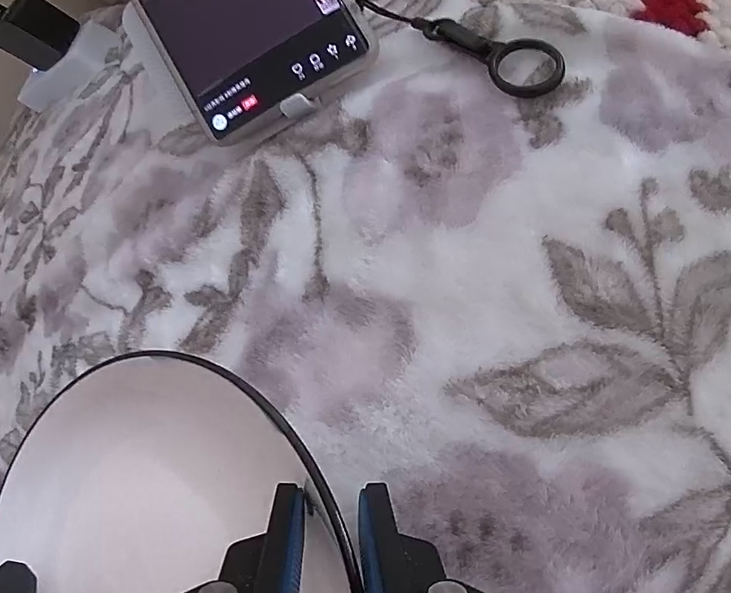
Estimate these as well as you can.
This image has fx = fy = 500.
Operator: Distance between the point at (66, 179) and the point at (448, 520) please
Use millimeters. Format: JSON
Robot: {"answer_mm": 318}
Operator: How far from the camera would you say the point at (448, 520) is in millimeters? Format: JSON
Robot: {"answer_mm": 119}
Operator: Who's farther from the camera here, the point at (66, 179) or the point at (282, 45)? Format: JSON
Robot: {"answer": "point at (66, 179)"}
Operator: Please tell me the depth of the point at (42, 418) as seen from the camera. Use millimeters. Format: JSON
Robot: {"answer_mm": 168}
